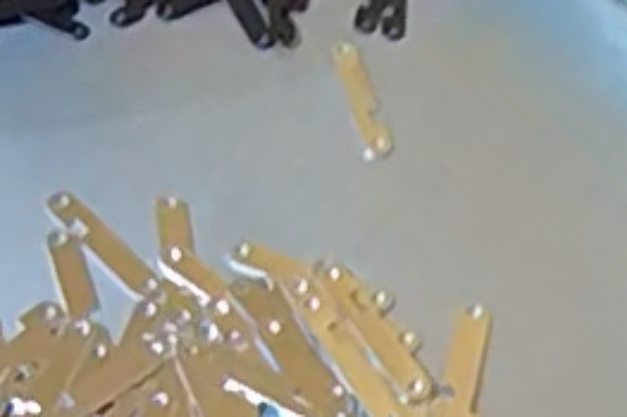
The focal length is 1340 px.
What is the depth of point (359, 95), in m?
0.47
